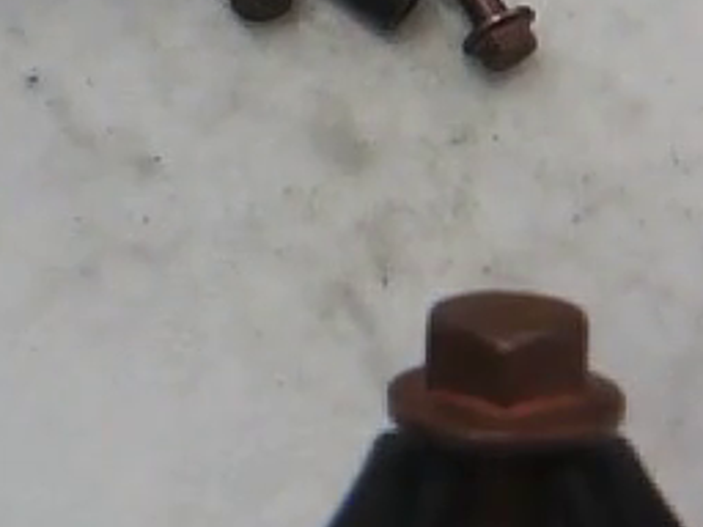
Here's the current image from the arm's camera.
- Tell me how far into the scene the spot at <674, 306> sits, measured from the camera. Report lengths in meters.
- Maybe 0.333 meters.
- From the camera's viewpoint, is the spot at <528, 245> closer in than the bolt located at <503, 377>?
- no
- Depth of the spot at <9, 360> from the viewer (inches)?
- The spot at <9, 360> sits about 12.2 inches away.
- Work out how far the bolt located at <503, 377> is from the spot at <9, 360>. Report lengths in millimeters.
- approx 220 millimeters
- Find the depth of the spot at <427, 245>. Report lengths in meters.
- Depth: 0.328 meters.
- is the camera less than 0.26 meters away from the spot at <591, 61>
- no
